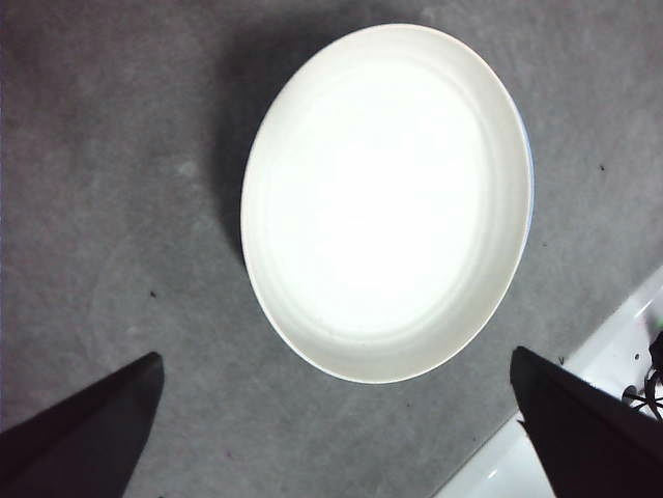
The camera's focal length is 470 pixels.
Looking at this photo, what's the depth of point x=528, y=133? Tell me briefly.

0.348 m, roughly.

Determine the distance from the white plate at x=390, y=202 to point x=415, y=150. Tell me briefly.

About 0.037 m, straight-line.

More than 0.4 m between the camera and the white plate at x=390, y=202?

no

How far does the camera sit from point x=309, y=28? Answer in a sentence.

I'd estimate 0.268 m.

